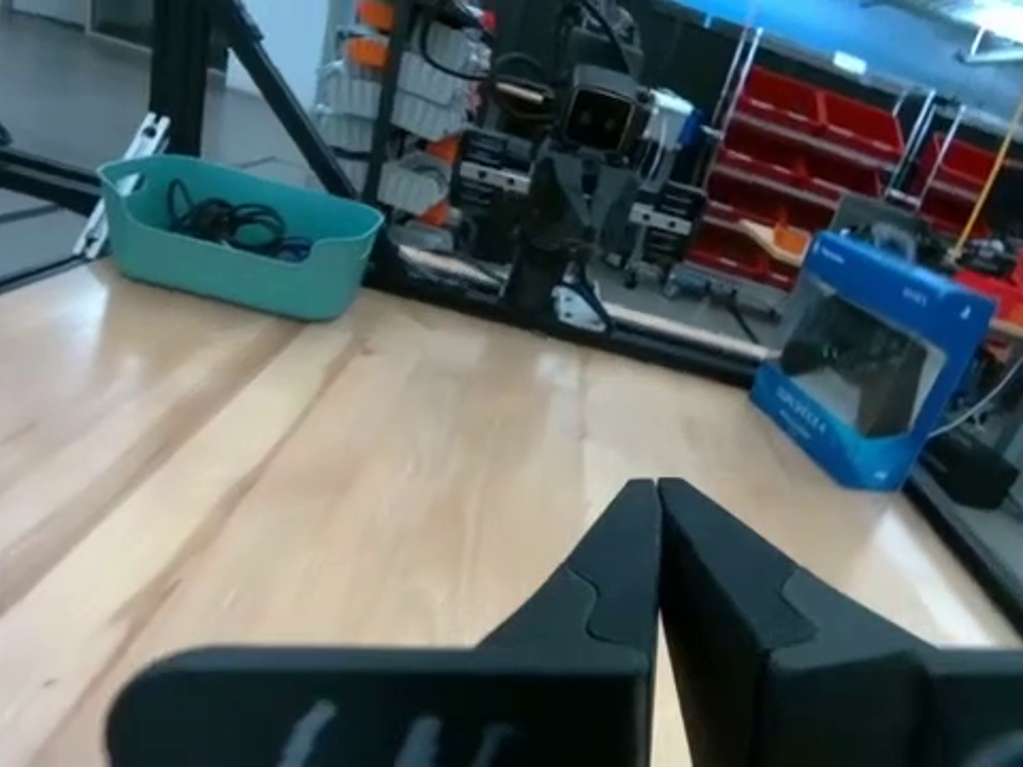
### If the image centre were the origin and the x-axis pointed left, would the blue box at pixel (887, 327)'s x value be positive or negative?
negative

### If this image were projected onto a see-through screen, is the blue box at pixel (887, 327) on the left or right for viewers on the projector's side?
right

